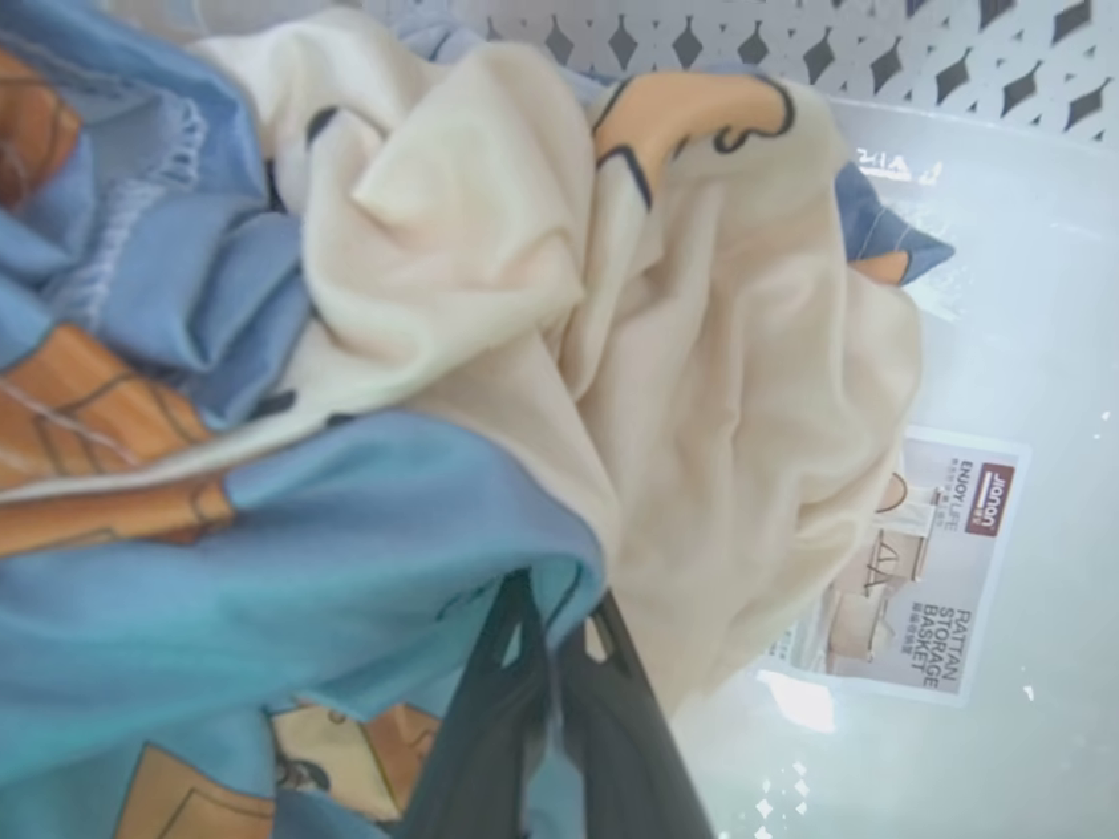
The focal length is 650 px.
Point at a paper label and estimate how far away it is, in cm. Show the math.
Pixel: (890, 632)
Opposite edges: (865, 685), (932, 431)
Apparent size = sqrt((932 - 865)^2 + (685 - 431)^2) = 263 px
Real size ≈ 5.3 cm
Distance = focal length * real size / apparent size = 650 * 5.3 / 263 = 13.1 cm
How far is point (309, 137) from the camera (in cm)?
7.5
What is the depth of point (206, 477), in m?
0.065
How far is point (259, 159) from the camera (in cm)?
7.6
